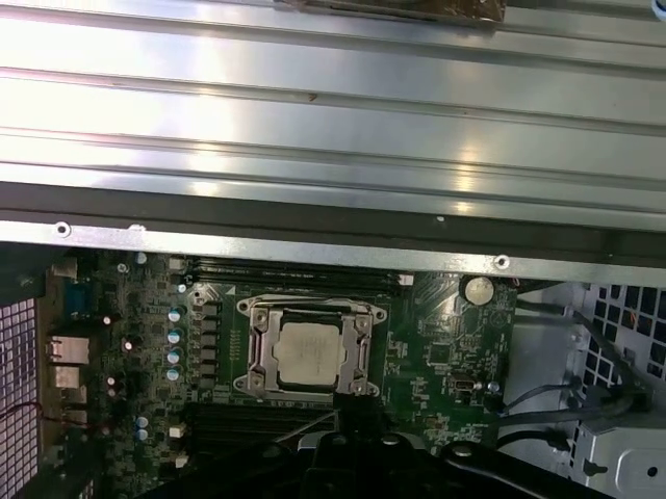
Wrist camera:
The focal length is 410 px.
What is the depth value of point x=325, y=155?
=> 30.5 cm
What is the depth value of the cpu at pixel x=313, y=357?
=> 28.4 cm
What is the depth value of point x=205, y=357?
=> 28.3 cm
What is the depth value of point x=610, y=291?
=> 28.8 cm
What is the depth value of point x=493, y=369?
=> 29.9 cm
